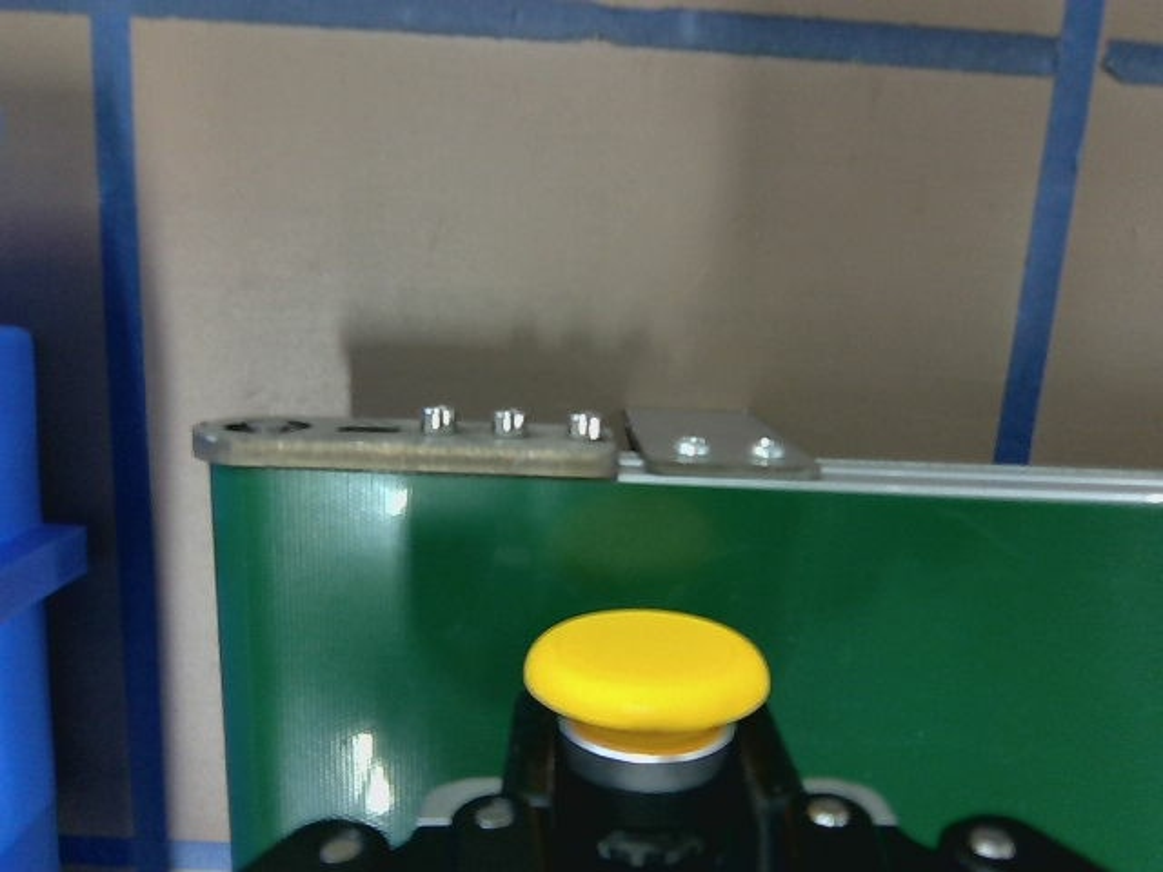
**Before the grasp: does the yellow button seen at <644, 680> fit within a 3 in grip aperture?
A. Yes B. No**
A

